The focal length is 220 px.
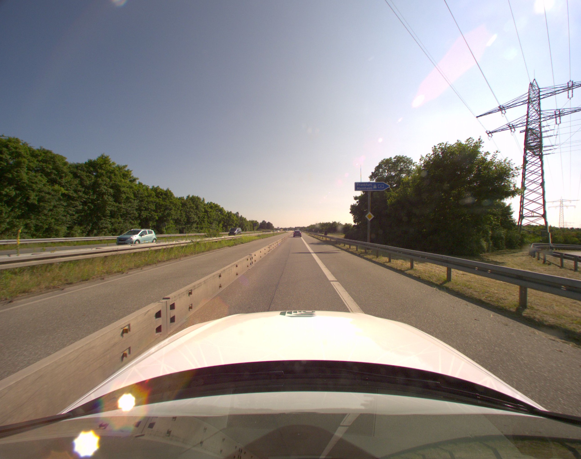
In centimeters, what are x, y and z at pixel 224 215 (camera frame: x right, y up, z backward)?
(-2375, 408, -7315)

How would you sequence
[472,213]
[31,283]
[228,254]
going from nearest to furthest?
[31,283], [228,254], [472,213]

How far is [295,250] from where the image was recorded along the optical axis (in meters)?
17.5

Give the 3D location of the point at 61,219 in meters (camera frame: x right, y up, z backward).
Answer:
(-24.18, 0.84, -22.51)

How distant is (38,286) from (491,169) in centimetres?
2779

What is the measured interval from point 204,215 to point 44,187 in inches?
1403

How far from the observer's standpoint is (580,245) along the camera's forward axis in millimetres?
38238

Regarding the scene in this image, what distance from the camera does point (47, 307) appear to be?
183 inches

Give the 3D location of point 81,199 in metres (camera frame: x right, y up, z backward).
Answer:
(-23.68, 3.19, -24.22)

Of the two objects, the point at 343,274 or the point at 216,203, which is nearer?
the point at 343,274

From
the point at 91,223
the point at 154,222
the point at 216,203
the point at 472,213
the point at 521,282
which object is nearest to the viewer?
the point at 521,282

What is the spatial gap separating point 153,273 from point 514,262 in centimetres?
2168

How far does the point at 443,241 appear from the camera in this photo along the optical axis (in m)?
19.0

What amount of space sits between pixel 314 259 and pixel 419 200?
50.0ft

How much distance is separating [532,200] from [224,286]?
6205 centimetres

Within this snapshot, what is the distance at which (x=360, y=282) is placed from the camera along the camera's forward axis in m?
6.40

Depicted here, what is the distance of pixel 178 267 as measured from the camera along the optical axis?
32.1 ft

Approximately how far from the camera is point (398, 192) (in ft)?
81.8

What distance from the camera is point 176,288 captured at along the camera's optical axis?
237 inches

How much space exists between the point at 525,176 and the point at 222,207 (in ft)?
254

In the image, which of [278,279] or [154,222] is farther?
[154,222]

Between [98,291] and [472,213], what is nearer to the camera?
[98,291]

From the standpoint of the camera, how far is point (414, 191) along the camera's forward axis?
811 inches
